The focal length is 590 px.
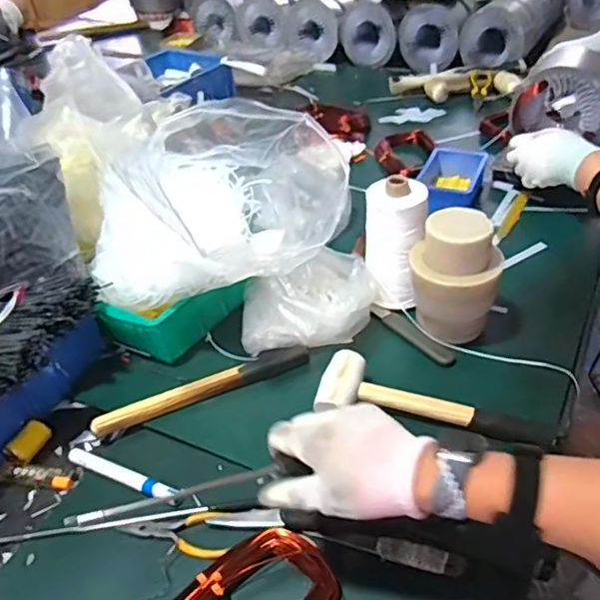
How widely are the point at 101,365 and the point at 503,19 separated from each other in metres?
1.291

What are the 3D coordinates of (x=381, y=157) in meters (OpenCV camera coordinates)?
(0.166, -0.281, 1.203)

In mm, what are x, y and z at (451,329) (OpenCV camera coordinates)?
(193, 38, 734)

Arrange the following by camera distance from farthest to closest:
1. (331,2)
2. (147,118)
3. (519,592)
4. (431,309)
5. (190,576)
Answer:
(331,2) > (147,118) > (431,309) > (190,576) > (519,592)

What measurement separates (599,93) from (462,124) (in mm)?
468

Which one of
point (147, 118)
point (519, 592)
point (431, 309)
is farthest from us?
point (147, 118)

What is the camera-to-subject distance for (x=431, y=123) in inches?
53.99

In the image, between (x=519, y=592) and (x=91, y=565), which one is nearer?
(x=519, y=592)

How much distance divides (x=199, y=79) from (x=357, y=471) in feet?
4.065

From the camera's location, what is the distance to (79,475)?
66.3cm

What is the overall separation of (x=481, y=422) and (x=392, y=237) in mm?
272

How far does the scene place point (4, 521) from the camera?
2.091ft

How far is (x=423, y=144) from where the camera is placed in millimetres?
1212

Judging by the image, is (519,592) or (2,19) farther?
(2,19)

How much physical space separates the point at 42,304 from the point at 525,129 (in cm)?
80.5

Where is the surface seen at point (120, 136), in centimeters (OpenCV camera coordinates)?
(-27.9, -25.4, 99.7)

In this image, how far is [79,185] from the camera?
2.948 ft

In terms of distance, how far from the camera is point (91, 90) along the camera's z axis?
996 mm

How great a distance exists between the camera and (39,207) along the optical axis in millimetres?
757

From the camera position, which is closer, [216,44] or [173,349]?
[173,349]

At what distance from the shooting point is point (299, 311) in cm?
75.2

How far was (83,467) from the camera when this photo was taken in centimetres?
66.4

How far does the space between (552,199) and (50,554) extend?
92.0 centimetres
